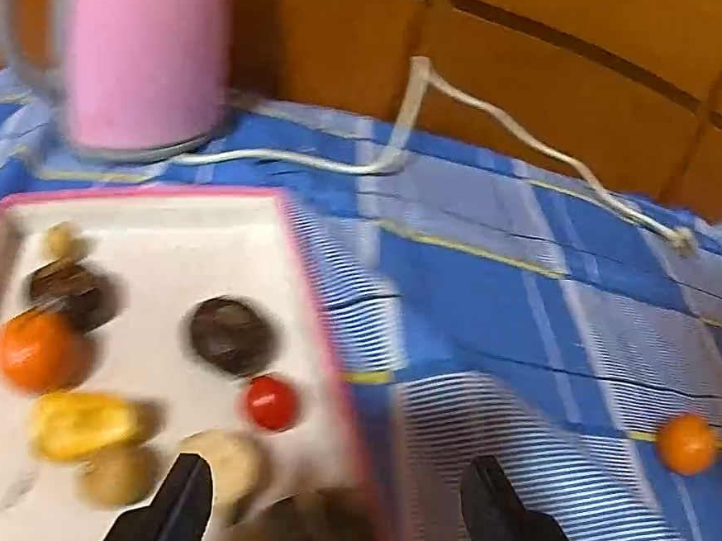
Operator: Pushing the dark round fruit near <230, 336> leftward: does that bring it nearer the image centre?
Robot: no
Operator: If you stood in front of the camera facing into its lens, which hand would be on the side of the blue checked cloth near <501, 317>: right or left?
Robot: left
